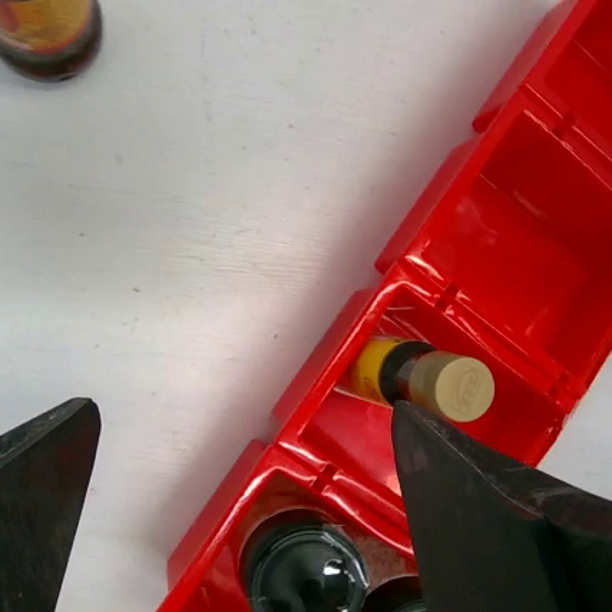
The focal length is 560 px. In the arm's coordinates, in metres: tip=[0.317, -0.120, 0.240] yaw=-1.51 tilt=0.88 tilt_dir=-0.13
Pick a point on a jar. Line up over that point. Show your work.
Jar: at (301, 579)
Spot straight below the gripper: (180, 366)
Offset right in the image ≈ 0.048 m
Offset up in the image ≈ -0.096 m
Image right, in the arm's axes = (cos(yaw), sin(yaw)) = (cos(-1.51), sin(-1.51)) = (0.061, -0.998)
Image up, in the arm's axes = (-sin(yaw), cos(yaw)) = (0.998, 0.061)
Move = offset right × image right + offset up × image up = 0.048 × (0.061, -0.998) + (-0.096) × (0.998, 0.061) = (-0.093, -0.054) m
Goal = tip + move = (0.317, -0.120) + (-0.093, -0.054) = (0.224, -0.174) m
Distance to move = √((-0.093)² + (-0.054)²) = 0.108 m
Lined up already (within 0.02 m)? 0.108 ≥ 0.02, so no
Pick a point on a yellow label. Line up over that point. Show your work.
Yellow label: at (37, 29)
Spot straight below the gripper: (180, 366)
Offset right in the image ≈ -0.076 m
Offset up in the image ≈ 0.171 m
Image right, in the arm's axes = (cos(yaw), sin(yaw)) = (cos(-1.51), sin(-1.51)) = (0.061, -0.998)
Image up, in the arm's axes = (-sin(yaw), cos(yaw)) = (0.998, 0.061)
Move = offset right × image right + offset up × image up = -0.076 × (0.061, -0.998) + 0.171 × (0.998, 0.061) = (0.166, 0.086) m
Goal = tip + move = (0.317, -0.120) + (0.166, 0.086) = (0.483, -0.034) m
Distance to move = √(0.166² + 0.086²) = 0.187 m
Lined up already (within 0.02 m)? 0.187 ≥ 0.02, so no
